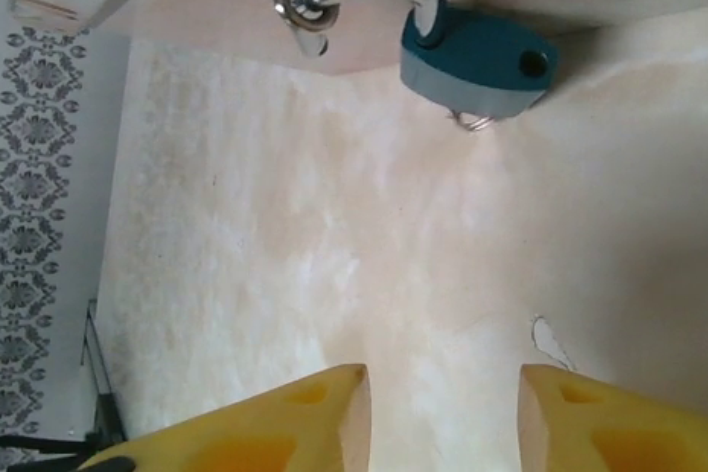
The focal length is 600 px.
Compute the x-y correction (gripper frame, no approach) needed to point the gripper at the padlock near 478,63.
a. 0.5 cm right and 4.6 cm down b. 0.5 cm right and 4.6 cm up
b. 0.5 cm right and 4.6 cm up
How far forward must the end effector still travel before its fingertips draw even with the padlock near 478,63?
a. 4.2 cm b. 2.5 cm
b. 2.5 cm
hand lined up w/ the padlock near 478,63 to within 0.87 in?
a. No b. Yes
a. No
